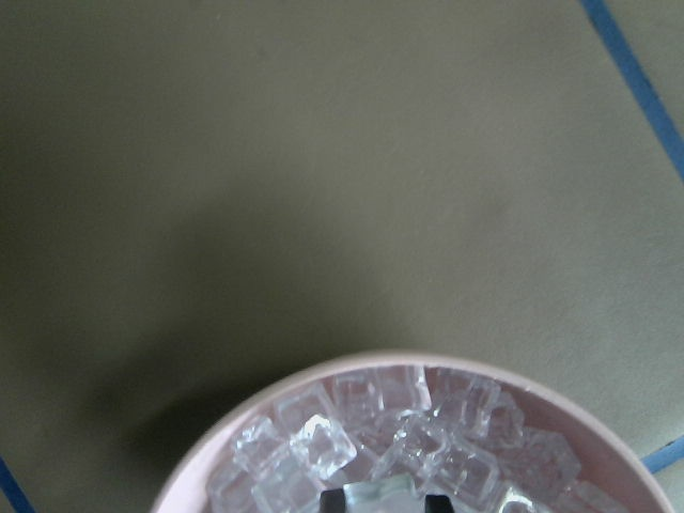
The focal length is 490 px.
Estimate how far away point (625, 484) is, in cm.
18.0
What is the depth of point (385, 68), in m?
0.256
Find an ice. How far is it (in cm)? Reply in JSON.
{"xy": [542, 465], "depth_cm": 21.0}
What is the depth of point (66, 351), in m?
0.273
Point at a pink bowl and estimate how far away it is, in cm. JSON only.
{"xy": [611, 465], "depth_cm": 18.1}
